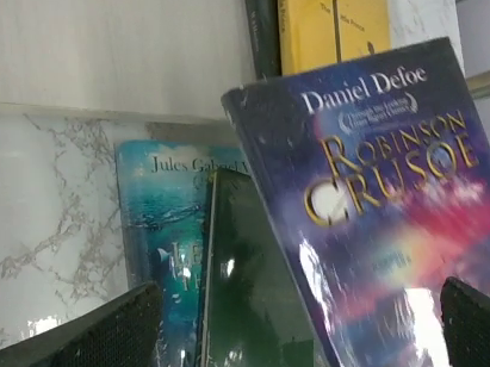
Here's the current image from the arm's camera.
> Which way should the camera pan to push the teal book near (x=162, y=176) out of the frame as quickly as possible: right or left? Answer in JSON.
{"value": "right"}
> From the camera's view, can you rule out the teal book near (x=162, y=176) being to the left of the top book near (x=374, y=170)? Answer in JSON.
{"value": "no"}
